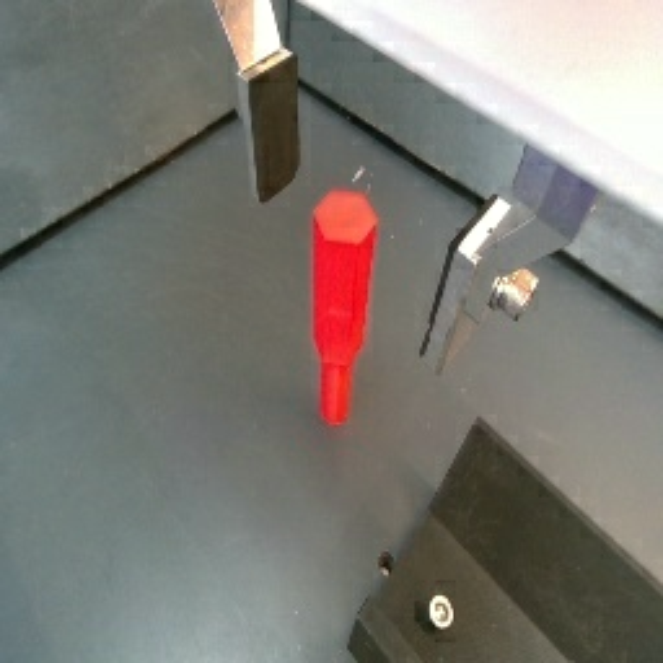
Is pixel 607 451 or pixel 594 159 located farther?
pixel 607 451

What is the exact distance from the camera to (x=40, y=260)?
0.884ft

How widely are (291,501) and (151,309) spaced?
0.422ft

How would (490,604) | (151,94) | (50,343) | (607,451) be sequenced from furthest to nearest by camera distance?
(151,94), (50,343), (607,451), (490,604)

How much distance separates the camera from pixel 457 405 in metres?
0.224

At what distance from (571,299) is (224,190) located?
9.85 inches

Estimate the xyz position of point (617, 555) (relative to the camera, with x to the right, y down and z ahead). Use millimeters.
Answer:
(111, 63, 151)

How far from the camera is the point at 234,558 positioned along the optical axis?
18.3 centimetres

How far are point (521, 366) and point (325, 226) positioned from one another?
0.516 feet

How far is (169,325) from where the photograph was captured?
246 mm

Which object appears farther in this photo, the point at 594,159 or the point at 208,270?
the point at 208,270

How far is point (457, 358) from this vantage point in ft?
0.782

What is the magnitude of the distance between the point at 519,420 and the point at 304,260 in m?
0.150

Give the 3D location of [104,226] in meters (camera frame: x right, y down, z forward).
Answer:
(-0.155, -0.057, 0.286)

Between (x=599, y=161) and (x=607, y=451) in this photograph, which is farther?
(x=607, y=451)

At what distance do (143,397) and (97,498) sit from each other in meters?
0.044

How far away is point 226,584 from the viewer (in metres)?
0.178

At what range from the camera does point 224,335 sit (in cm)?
24.3

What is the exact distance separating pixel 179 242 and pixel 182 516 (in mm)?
147

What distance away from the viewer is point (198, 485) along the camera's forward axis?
19.9 centimetres

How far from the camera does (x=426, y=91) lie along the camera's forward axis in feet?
1.030

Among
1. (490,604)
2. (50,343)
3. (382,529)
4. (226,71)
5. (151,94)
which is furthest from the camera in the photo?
(226,71)

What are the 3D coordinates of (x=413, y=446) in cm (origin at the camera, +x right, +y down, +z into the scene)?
(4.7, 4.4, 21.1)
